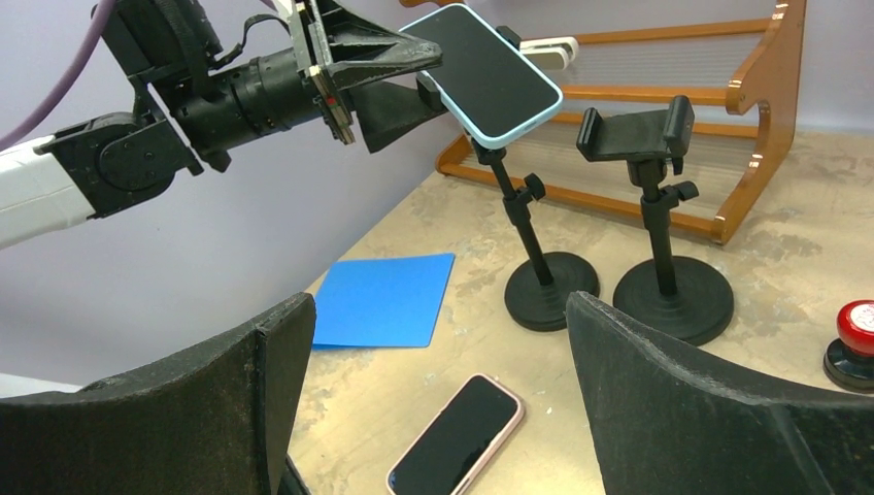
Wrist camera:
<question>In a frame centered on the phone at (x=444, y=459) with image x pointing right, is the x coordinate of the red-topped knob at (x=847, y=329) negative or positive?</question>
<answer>positive</answer>
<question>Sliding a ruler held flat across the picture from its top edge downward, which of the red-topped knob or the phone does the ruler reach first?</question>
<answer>the red-topped knob</answer>
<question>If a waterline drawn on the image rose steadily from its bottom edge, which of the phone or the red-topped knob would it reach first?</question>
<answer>the phone</answer>
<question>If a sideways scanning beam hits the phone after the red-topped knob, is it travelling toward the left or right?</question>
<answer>left</answer>
